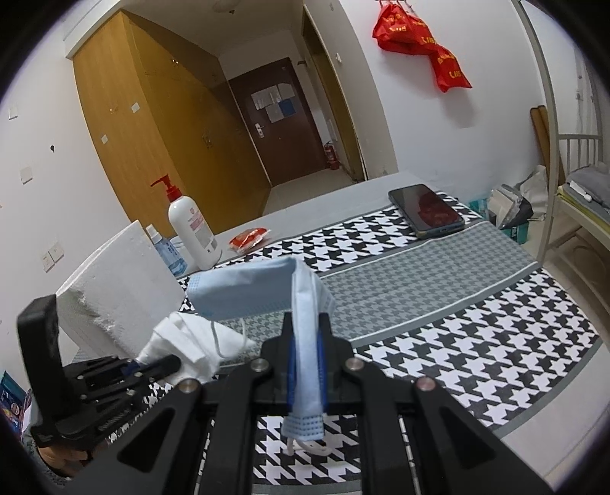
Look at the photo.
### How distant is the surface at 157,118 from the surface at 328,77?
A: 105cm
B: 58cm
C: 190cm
C

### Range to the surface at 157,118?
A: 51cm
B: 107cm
B

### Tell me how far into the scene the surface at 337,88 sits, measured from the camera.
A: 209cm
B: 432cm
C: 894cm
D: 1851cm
A

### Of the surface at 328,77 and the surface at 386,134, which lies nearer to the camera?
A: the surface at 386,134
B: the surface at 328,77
A

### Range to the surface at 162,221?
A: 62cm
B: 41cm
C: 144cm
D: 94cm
C

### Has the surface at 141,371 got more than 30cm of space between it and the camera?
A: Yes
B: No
B

